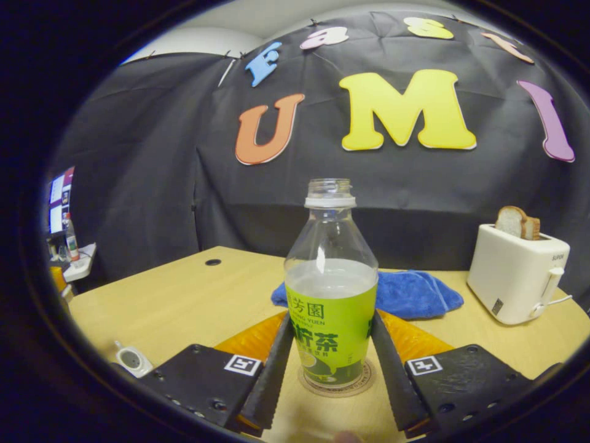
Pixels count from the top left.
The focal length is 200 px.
the spot at (x=271, y=123) behind the spot at (x=343, y=264) (depth):
56.7 centimetres.
the spot at (x=407, y=218) behind the spot at (x=335, y=208) (depth):
30.4 centimetres.
the spot at (x=289, y=130) behind the spot at (x=450, y=118) (depth):
31.1 centimetres.
